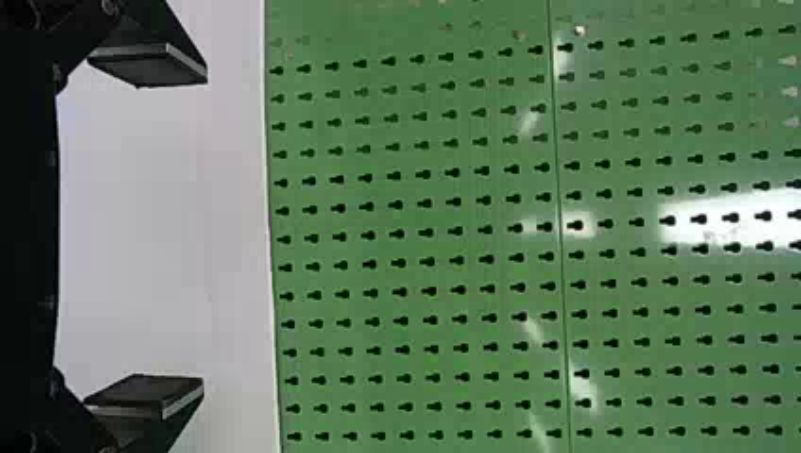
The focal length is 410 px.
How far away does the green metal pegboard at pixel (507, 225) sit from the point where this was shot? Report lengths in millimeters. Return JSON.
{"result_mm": 690}
